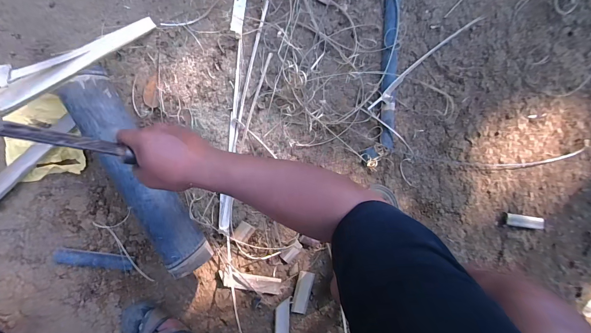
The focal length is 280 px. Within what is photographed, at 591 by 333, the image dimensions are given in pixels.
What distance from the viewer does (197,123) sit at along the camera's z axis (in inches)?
25.40

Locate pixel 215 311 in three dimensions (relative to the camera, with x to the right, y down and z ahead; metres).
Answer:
(-0.194, 0.351, 0.688)

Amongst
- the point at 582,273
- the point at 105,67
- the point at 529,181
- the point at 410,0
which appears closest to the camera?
the point at 105,67

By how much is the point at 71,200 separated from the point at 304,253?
1.781 ft

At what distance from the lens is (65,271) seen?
0.64 m

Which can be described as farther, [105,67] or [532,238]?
[532,238]

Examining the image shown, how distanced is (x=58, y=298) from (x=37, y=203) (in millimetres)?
221

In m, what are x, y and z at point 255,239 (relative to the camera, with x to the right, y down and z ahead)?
(-0.095, 0.175, 0.678)

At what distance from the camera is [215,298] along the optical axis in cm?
68.5

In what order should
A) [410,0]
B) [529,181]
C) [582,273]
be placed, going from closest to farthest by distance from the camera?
1. [410,0]
2. [529,181]
3. [582,273]

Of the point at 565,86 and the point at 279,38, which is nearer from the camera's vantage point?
the point at 279,38

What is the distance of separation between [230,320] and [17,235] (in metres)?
0.51

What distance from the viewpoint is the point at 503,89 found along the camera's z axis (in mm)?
717

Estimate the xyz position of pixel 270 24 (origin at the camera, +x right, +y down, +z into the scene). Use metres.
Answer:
(-0.057, -0.322, 0.642)

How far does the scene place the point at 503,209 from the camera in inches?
29.03

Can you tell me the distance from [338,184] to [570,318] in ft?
0.84

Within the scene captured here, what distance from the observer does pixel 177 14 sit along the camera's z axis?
2.044ft

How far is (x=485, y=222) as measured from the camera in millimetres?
733

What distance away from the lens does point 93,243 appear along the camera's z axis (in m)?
0.65

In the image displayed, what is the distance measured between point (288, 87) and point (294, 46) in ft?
0.31

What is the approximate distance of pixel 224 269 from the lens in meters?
0.67

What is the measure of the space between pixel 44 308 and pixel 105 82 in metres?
0.54

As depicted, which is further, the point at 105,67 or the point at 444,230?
the point at 444,230
